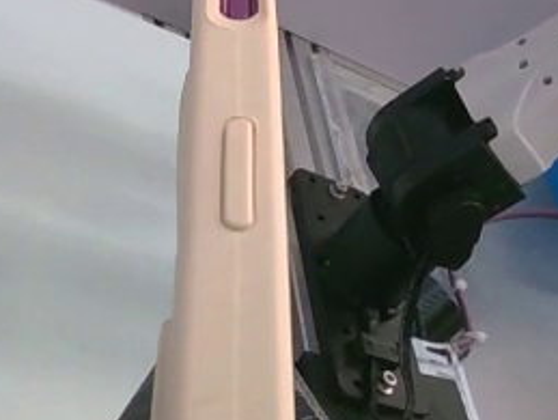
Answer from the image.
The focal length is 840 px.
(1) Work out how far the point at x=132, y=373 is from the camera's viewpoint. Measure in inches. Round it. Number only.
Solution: 17
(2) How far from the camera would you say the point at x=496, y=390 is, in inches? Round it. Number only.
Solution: 23
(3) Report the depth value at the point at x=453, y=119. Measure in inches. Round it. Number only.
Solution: 19
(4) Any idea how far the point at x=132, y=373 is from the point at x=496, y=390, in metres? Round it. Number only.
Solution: 0.28
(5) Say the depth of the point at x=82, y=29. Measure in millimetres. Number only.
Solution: 618
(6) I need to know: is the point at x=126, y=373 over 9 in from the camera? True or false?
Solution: True
